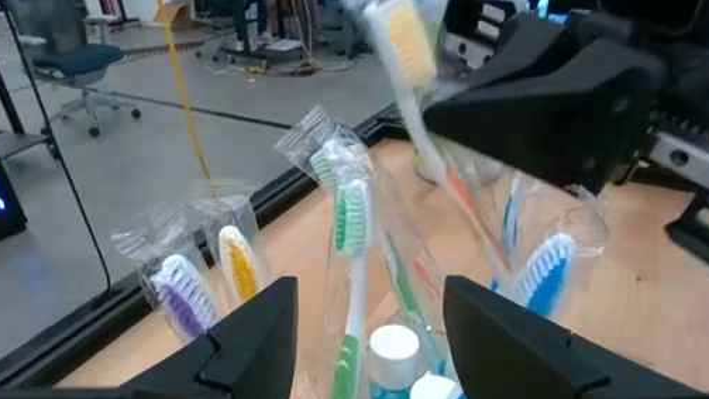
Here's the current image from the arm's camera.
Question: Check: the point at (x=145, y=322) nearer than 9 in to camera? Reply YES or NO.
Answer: NO

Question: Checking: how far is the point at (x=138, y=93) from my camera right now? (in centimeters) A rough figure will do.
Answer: 375 cm

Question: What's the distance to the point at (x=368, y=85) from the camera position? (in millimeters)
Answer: 3900 mm

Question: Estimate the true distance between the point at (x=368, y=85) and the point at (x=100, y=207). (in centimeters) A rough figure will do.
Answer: 242 cm

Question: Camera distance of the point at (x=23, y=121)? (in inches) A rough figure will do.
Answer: 115 in

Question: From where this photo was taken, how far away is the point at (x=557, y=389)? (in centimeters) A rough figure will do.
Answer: 6 cm

